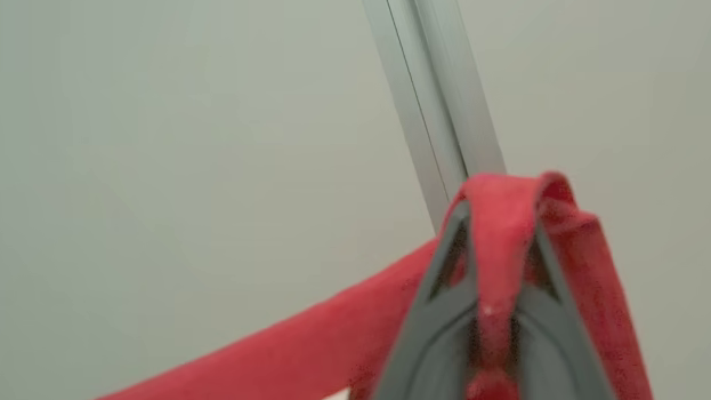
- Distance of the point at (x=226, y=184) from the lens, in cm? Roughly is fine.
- 54 cm
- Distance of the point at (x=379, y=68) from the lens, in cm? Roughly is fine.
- 47 cm
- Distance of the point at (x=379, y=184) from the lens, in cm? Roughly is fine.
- 47 cm
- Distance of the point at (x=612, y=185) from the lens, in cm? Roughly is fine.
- 37 cm
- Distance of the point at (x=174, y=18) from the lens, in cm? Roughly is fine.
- 54 cm
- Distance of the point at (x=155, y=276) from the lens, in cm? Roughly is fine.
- 58 cm
